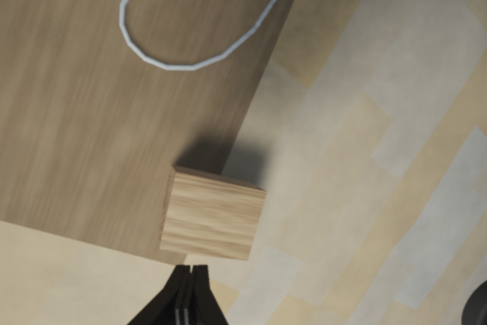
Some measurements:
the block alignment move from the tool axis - Right 0.3 centimeters, then up 0.8 centimeters.
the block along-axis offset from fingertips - 6.7 centimeters.
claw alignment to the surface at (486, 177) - Right 30.9 centimeters, then up 0.6 centimeters.
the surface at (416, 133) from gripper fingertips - 26.5 centimeters.
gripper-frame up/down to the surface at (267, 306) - Down 10.6 centimeters.
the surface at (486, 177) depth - 30.8 centimeters.
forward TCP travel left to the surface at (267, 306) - 11.9 centimeters.
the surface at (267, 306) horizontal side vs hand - Right.
